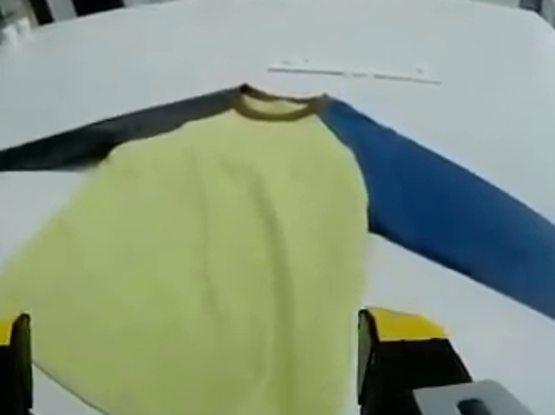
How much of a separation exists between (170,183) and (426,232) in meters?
0.27

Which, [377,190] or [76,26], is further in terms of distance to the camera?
[76,26]

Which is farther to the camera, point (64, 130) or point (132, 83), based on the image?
point (132, 83)

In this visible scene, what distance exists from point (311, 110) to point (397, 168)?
14.9cm

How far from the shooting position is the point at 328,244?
0.966 feet

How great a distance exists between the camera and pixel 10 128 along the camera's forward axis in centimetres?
53.1

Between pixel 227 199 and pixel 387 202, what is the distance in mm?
158

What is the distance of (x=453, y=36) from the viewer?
24.73 inches

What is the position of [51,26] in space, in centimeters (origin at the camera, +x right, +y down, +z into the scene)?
(-99.1, -81.6, 121.1)

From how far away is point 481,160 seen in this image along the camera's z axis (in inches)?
14.46

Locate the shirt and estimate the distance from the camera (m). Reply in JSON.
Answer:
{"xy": [217, 262], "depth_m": 0.302}

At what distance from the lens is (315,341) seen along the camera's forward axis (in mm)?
237

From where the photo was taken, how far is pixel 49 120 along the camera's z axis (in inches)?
20.87

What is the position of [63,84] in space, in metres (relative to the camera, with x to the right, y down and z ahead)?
(-0.465, -0.267, 0.645)

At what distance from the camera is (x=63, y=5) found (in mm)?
2448

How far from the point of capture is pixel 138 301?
0.28 metres

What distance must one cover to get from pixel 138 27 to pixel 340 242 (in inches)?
35.80

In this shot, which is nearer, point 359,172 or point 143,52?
point 359,172
